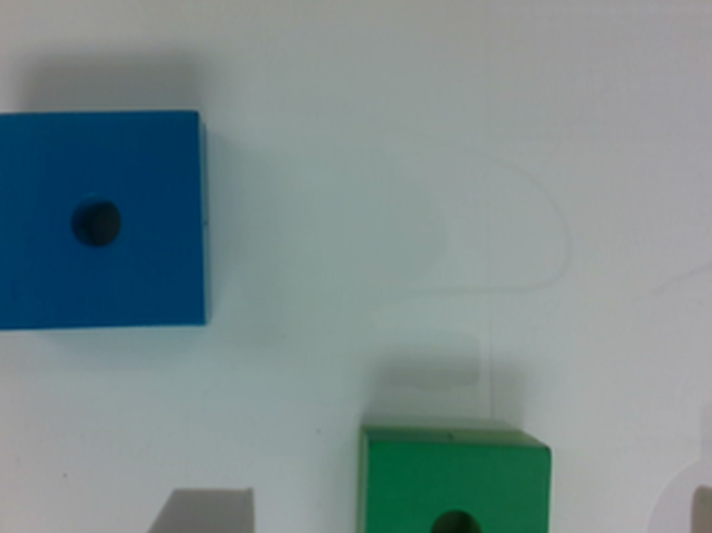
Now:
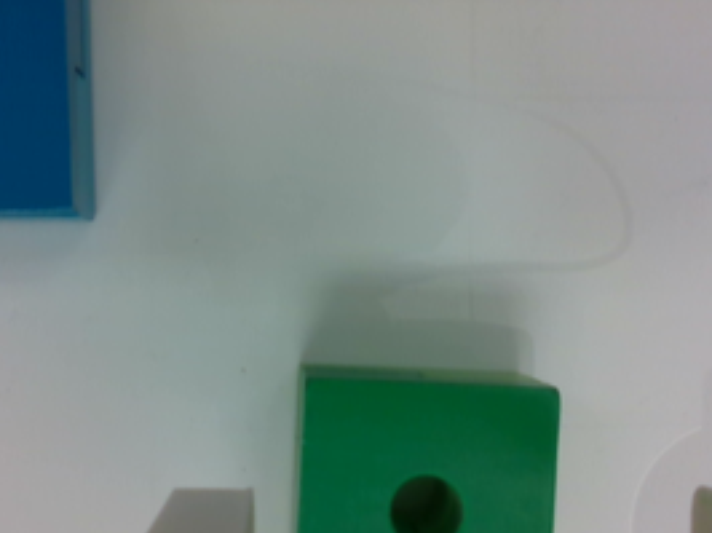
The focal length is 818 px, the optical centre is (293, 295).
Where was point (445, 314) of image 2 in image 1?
[467, 388]
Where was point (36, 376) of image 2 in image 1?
[168, 436]
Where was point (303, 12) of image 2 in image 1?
[360, 170]
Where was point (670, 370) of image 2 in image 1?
[637, 429]
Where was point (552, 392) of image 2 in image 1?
[545, 449]
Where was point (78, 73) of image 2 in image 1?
[205, 224]
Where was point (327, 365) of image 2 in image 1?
[381, 427]
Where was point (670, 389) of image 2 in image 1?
[637, 443]
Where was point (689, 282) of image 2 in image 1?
[649, 363]
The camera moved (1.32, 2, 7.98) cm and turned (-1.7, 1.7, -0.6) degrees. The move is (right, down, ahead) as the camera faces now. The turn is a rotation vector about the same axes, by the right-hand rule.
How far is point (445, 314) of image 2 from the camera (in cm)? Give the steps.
Match in image 1: (467, 388)
Lens distortion: small
Corrected for the turn = (467, 388) rotated by (1.7, -1.7, 0.6) degrees = (440, 365)
Disparity in y = 365 - 314 = 51 px
Pixels from centre = 365 - 295 = 70 px
Depth = (focal length * move down - pixels from centre * move ahead) / disparity = (818 * 2 - 70 * 7.98) / 51 = (1636 - 558.6) / 51 = 1077.4 / 51 = 21.1 cm
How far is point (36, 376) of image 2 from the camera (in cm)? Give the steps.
Match in image 1: (168, 436)
Lens distortion: small
Corrected for the turn = (168, 436) rotated by (1.7, -1.7, 0.6) degrees = (142, 410)
Disparity in x = 142 - 36 = 106 px
Pixels from centre = 142 - 293 = -151 px
Depth = (focal length * move right - pixels from centre * move ahead) / disparity = (818 * 1.32 - (-151) * 7.98) / 106 = (1079.76 - (-1204.98)) / 106 = 2284.74 / 106 = 21.6 cm
